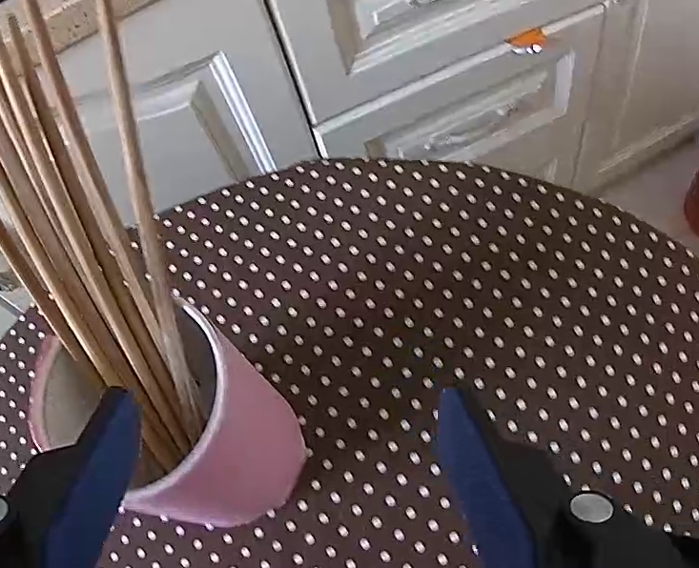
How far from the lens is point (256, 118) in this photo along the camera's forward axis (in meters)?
0.550

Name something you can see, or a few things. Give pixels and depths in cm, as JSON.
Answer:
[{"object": "dotted counter", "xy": [524, 344], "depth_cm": 28.5}]

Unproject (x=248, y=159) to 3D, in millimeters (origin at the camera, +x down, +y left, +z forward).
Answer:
(-129, 104, 594)

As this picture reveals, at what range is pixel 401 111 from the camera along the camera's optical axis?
629 millimetres

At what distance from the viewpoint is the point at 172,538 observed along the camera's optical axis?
26.8 centimetres

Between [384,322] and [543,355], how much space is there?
0.083 meters

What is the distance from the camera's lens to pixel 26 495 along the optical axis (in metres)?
0.077

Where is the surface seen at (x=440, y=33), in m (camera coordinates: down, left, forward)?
(-0.252, -0.096, 0.557)

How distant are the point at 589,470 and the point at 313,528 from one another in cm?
13.2

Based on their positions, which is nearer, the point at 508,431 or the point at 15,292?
the point at 508,431

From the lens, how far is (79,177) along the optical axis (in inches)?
7.89

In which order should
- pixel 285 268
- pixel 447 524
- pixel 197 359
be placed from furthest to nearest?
pixel 285 268, pixel 447 524, pixel 197 359

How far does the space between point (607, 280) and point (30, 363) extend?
1.120 feet

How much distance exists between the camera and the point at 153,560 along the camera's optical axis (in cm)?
26.4

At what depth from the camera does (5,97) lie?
16.4cm

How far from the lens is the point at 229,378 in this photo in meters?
0.190

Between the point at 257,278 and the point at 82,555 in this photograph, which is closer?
the point at 82,555

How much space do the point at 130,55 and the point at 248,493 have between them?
14.30 inches
